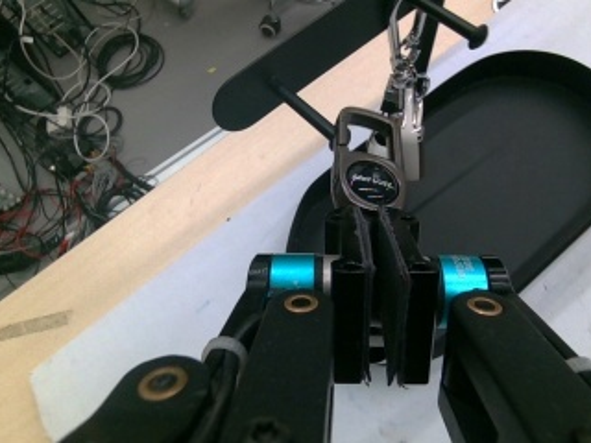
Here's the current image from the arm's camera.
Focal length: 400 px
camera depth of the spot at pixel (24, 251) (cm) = 116.4
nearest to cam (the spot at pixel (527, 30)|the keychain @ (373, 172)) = keychain @ (373, 172)
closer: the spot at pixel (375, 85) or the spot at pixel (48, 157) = spot at pixel (375, 85)
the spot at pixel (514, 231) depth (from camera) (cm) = 29.0
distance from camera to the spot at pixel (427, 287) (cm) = 7.7
